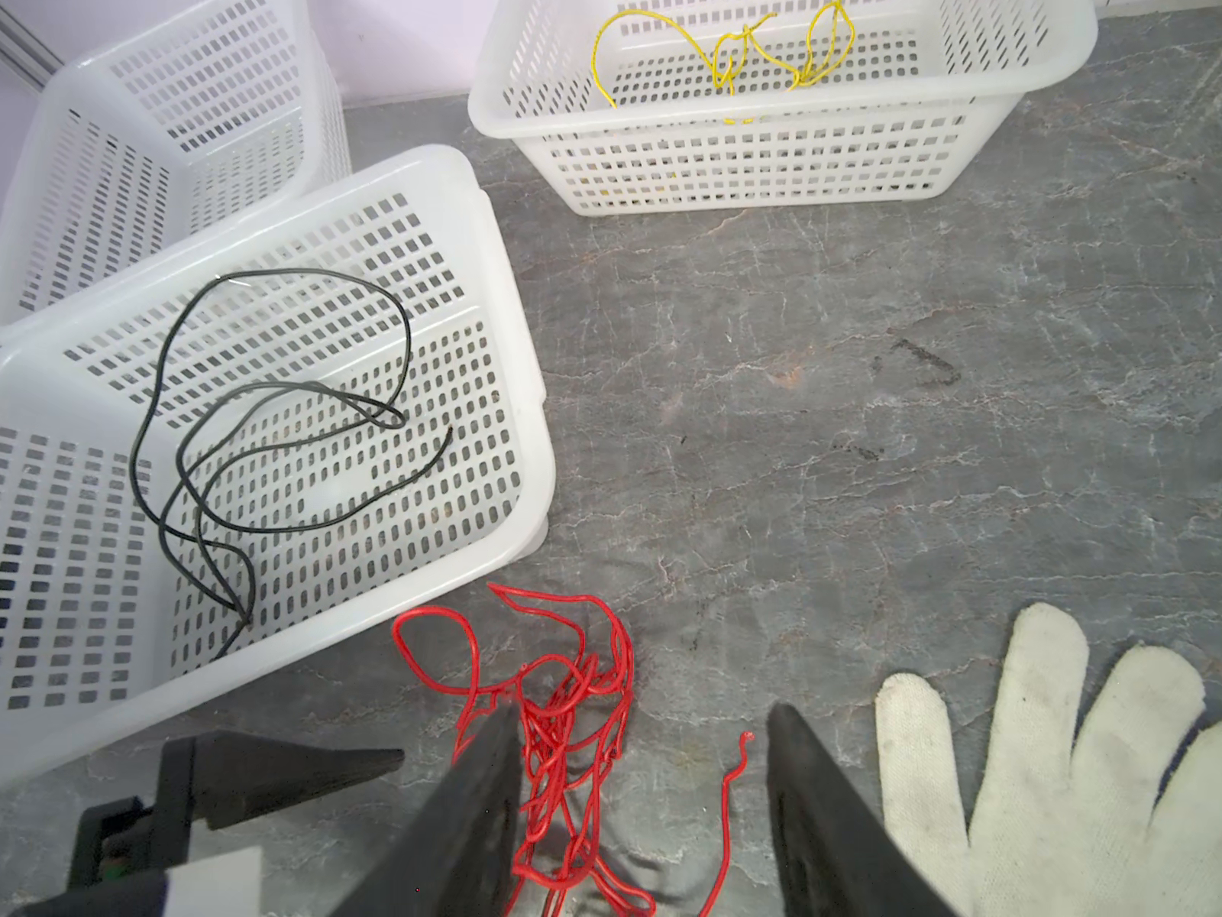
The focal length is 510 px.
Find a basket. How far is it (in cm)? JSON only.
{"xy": [875, 135], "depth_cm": 30.0}
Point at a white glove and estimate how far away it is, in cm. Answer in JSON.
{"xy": [1074, 848], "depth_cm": 21.3}
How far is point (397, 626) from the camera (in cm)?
31.5
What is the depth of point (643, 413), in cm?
33.9
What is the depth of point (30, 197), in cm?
41.4
